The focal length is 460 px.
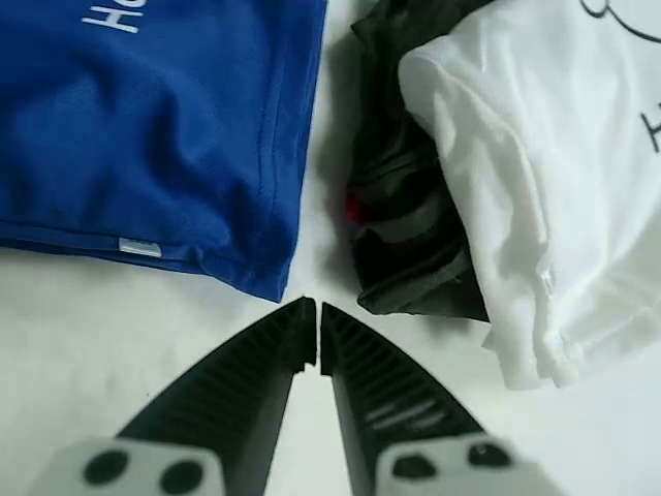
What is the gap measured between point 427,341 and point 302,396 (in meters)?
0.07

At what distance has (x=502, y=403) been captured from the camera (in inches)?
9.50

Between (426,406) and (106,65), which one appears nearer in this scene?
(426,406)

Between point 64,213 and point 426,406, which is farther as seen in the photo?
point 64,213

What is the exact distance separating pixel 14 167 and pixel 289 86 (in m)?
0.11

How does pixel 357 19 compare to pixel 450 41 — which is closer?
pixel 450 41

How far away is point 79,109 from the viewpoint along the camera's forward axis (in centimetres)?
17.0

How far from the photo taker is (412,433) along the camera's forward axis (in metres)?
0.09

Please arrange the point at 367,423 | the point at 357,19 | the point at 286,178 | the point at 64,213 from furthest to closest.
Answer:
the point at 357,19
the point at 286,178
the point at 64,213
the point at 367,423

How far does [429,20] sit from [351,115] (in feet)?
0.17

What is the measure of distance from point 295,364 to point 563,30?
168 mm

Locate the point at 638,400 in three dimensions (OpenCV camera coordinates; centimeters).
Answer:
(17.6, 9.0, 27.5)

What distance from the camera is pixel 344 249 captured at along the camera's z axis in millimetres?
219

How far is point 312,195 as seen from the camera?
8.49 inches

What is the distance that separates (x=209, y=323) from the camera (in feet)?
0.64

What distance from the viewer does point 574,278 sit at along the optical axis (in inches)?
7.38

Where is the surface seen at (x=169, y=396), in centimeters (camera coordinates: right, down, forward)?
(-3.4, 3.0, 9.4)

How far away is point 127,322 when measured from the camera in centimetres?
18.4

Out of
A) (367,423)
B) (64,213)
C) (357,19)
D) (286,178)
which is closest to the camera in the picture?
(367,423)

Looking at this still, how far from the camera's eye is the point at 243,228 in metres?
0.18

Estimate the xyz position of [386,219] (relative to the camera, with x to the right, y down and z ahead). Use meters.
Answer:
(0.019, -0.012, 0.189)

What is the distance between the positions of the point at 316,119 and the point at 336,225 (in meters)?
0.05

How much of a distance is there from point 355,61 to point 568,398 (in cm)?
21.2
